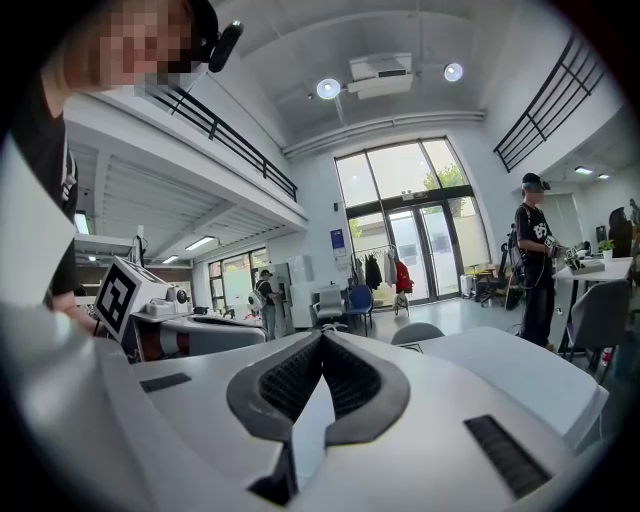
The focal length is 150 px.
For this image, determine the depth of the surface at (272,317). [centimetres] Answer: 328.6 centimetres
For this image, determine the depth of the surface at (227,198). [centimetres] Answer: 188.4 centimetres
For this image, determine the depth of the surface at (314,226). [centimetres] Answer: 390.1 centimetres
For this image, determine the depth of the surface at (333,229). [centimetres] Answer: 374.4 centimetres
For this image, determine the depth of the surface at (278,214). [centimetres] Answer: 280.3 centimetres
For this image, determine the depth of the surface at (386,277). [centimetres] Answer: 305.5 centimetres
